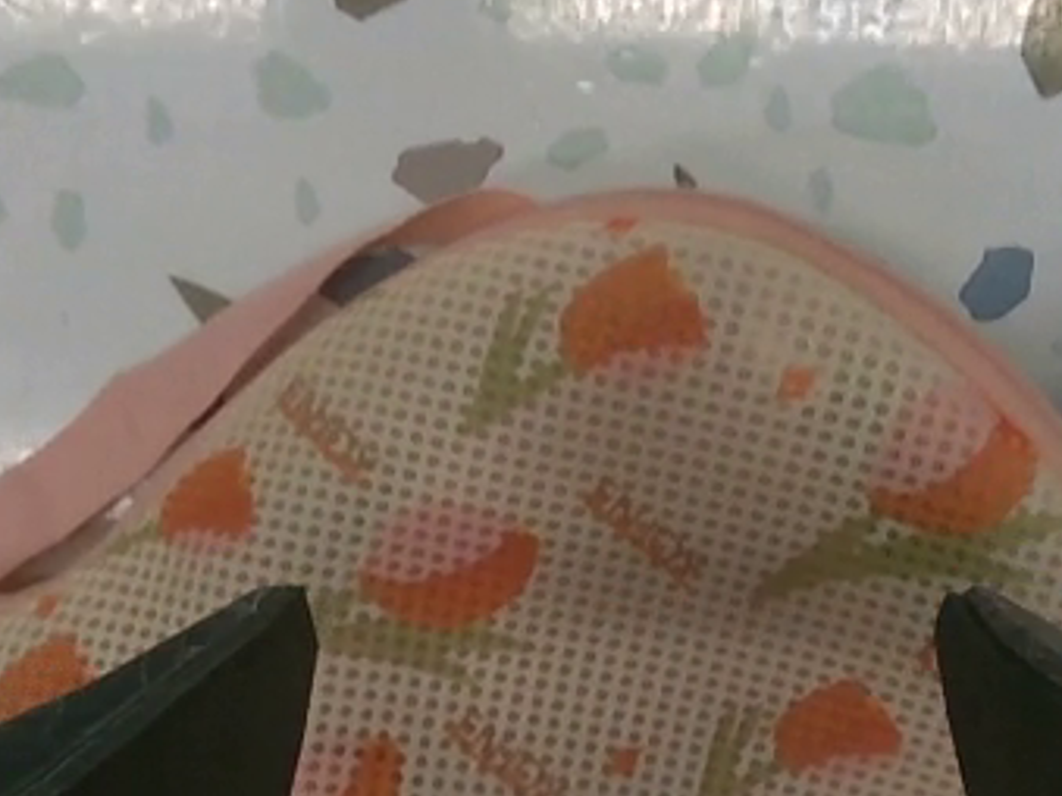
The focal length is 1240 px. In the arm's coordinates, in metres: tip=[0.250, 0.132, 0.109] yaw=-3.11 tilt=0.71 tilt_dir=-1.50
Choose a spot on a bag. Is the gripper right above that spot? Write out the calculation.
Bag: at (624, 490)
Spot straight below the gripper: (633, 526)
Error right in the image ≈ -0.001 m
Error up in the image ≈ 0.006 m
Image right, in the arm's axes = (cos(yaw), sin(yaw)) = (cos(-3.11), sin(-3.11)) = (-1.000, -0.032)
Image up, in the arm's axes = (-sin(yaw), cos(yaw)) = (0.032, -1.000)
Move = error right × image right + error up × image up = -0.001 × (-1.000, -0.032) + 0.006 × (0.032, -1.000) = (0.001, -0.006) m
Goal = tip + move = (0.250, 0.132) + (0.001, -0.006) = (0.251, 0.126) m
Length of the move = √(0.001² + (-0.006)²) = 0.006 m
Lined up (within 0.02 m)? 0.006 < 0.02, so yes
